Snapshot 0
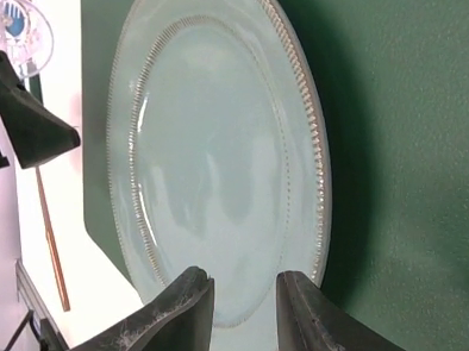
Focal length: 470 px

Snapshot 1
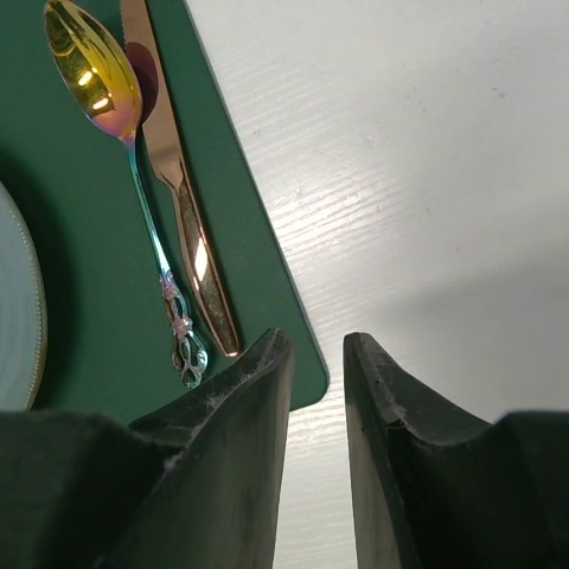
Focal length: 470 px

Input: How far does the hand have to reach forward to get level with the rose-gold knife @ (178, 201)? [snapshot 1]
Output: The axial distance from the jaws to the rose-gold knife @ (178, 201) is 10.6 centimetres.
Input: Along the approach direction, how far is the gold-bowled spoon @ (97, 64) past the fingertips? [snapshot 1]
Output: The gold-bowled spoon @ (97, 64) lies ahead of the gripper tips, along the gripper axis, by 13.8 centimetres.
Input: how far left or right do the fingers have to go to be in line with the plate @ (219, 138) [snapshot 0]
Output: Centering the tool tip on the plate @ (219, 138) calls for a sideways translation of 1.5 centimetres left.
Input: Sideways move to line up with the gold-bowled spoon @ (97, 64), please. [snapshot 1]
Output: The lateral offset of the gold-bowled spoon @ (97, 64) from the gripper fingertips is 10.6 centimetres left.
